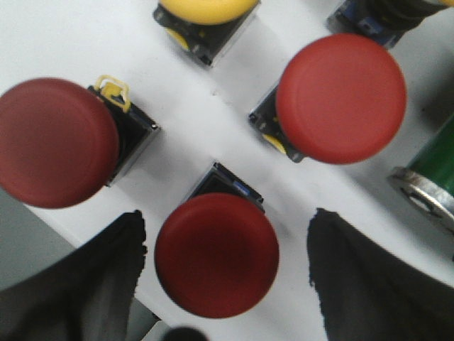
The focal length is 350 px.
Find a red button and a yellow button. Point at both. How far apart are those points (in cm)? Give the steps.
Red button: pixel (341, 96), depth ≈ 10.2 cm
Yellow button: pixel (202, 12), depth ≈ 10.0 cm
Difference across the image ≈ 4.7 cm
Depth difference = 10.2 - 10.0 = 0.2 cm
Straight-line distance = √(difference across the image² + depth difference²) = √(4.7² + 0.2²) = 4.7 cm
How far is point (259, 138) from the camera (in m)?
0.178
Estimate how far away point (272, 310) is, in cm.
18.5
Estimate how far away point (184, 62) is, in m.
0.175
